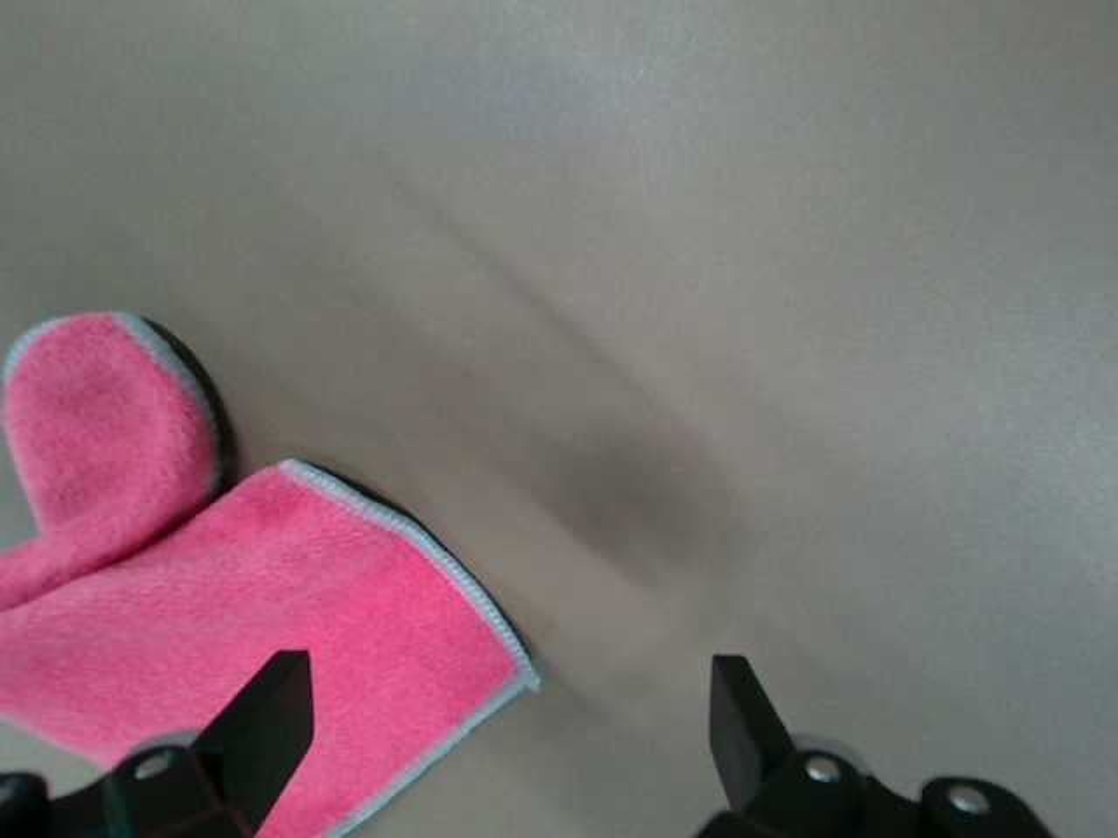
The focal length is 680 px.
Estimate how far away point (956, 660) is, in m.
0.187
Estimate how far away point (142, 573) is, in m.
0.214
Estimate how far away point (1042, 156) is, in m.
0.156
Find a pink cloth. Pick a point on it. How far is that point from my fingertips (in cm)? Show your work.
Where the fingertips would meet: pixel (518, 667), depth ≈ 16.4 cm
Pink cloth: pixel (110, 428), depth ≈ 21.9 cm
Ahead = object depth − fingertip depth = 21.9 − 16.4 = 5.5 cm
Right of the fingertips ≈ -13.7 cm
Down from the fingertips ≈ -5.7 cm
Straight-line distance = √(ahead² + right² + down²) = √(5.5² + (-13.7)² + (-5.7)²) = 15.8 cm
